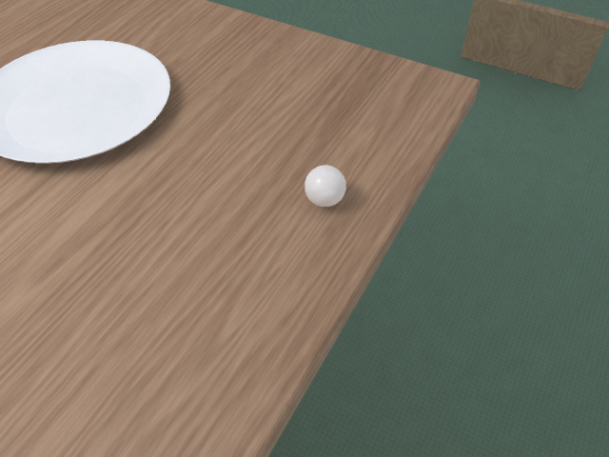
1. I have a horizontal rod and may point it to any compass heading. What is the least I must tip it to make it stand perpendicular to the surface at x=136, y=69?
68 deg.
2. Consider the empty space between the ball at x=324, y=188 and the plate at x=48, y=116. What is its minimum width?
18.8cm.
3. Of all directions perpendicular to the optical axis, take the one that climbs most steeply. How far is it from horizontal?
40 deg.
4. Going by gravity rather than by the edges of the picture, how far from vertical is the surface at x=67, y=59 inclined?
66 deg.
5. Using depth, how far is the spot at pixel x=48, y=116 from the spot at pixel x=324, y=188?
34.2cm.
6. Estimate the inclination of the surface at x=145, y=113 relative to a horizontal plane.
20 deg.
